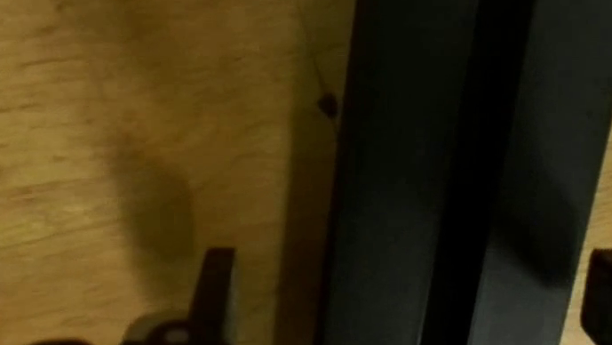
Seen from the camera, pixel (342, 52) lies at a depth of 164 mm.
Measured from the camera, the grooved black bar at (474, 167) is 162 mm away.
In camera coordinates, pixel (393, 257) has a depth of 162 mm.
The z-distance from the camera to pixel (155, 172) is 166 mm.
The camera is separated from pixel (193, 79) by 161 mm.
In this image, the depth of pixel (156, 42) is roughly 157 mm.
